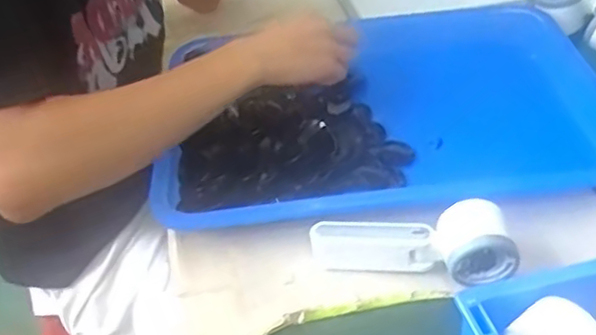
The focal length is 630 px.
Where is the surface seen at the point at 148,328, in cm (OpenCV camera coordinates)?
(-19.8, 21.3, 83.7)

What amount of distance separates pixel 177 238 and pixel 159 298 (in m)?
0.27

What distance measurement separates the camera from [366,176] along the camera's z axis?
624mm

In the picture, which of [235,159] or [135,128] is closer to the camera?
[135,128]

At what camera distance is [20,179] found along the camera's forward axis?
1.793ft

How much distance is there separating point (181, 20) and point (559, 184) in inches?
22.75

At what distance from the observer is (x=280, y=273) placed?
0.56 metres

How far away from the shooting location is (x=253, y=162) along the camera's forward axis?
63.4 cm

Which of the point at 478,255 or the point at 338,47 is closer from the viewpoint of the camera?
the point at 478,255

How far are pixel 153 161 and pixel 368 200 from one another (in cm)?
20.8

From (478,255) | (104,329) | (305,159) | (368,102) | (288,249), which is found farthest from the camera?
(104,329)

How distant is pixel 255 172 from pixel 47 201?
0.19 metres

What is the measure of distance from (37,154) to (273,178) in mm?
216

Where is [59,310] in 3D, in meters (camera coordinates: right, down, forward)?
(-0.316, 0.189, 0.840)

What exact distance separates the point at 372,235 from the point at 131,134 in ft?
0.74

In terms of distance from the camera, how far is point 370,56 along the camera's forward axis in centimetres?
74.3

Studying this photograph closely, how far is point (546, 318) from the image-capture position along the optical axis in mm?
420

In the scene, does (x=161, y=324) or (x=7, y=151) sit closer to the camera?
(x=7, y=151)

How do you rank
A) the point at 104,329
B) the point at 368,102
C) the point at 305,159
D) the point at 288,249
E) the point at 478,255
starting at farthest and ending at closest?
the point at 104,329 → the point at 368,102 → the point at 305,159 → the point at 288,249 → the point at 478,255

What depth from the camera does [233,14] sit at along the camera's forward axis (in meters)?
0.91

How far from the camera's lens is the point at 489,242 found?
1.621ft

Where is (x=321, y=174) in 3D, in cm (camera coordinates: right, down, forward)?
(2.4, 0.7, 61.5)

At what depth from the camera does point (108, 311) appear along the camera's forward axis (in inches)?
32.23
